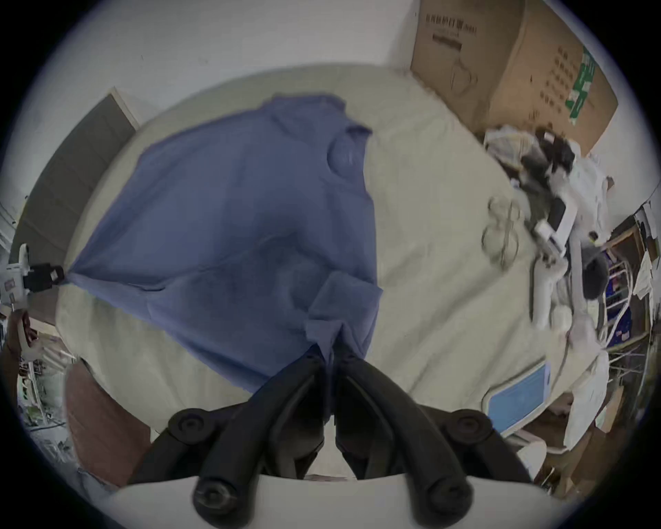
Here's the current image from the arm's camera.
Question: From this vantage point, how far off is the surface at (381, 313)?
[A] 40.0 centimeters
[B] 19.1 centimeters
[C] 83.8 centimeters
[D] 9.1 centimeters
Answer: B

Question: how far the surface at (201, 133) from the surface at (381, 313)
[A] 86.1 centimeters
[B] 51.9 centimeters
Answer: B

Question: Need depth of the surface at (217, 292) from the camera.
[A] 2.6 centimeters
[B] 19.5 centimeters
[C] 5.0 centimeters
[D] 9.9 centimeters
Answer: B

